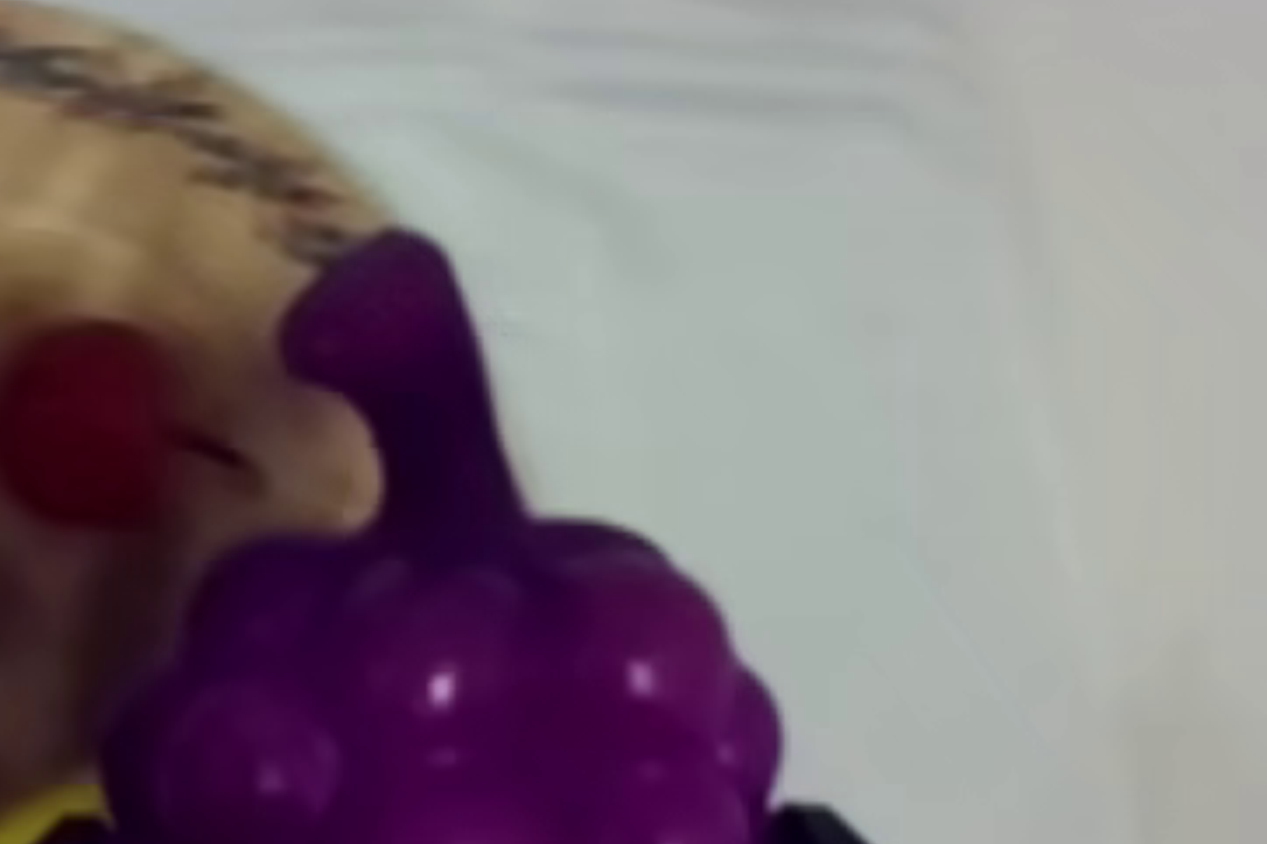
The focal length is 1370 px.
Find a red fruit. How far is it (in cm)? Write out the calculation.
Location: (75, 414)
Opposite edges: (75, 327), (75, 523)
Apparent size = 523 − 327 = 196 px
True size ≈ 4.6 cm
Depth = focal length × true size / apparent size = 1370 × 4.6 / 196 = 32.2 cm
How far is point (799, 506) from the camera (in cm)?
43.2
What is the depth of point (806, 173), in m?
0.455
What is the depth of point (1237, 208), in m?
0.434
